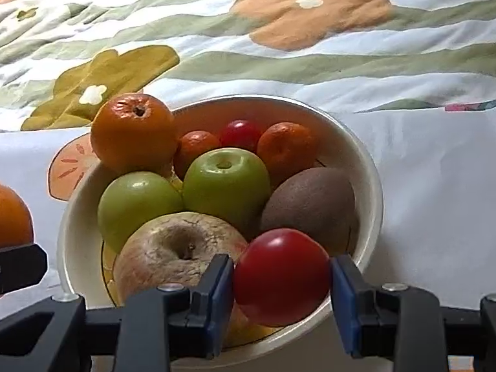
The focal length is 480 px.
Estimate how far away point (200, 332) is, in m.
0.097
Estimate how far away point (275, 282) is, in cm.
13.4
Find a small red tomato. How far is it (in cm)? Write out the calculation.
Pixel: (282, 277)
Edge pixels: (244, 314), (316, 242)
Span in the image = √((316 − 244)² + (314 − 242)²) = 102 px
Actual span ≈ 3.1 cm
Distance from the camera = focal length × actual span ÷ span in the image = 480 × 3.1 ÷ 102 = 14.6 cm
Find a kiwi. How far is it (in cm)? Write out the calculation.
Pixel: (312, 206)
Edge pixels: (273, 192), (358, 219)
Span in the image = √((358 − 273)² + (219 − 192)²) = 89 px
Actual span ≈ 5.1 cm
Distance from the camera = focal length × actual span ÷ span in the image = 480 × 5.1 ÷ 89 = 27.5 cm
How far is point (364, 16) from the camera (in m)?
0.803
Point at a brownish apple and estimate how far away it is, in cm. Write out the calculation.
Pixel: (179, 251)
Edge pixels: (113, 267), (241, 234)
Span in the image = √((241 − 113)² + (267 − 234)²) = 132 px
Actual span ≈ 6.7 cm
Distance from the camera = focal length × actual span ÷ span in the image = 480 × 6.7 ÷ 132 = 24.4 cm
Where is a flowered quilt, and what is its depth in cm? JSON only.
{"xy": [273, 13], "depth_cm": 84.5}
